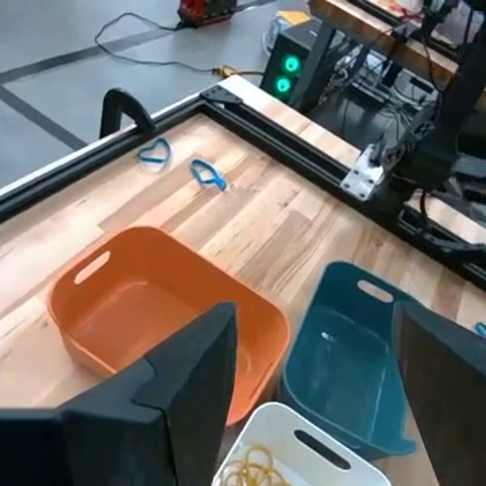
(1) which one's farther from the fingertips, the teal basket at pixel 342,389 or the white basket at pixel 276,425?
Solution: teal basket
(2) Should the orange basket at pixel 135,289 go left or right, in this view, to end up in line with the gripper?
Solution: right
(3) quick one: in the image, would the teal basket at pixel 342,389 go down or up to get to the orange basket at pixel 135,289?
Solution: up
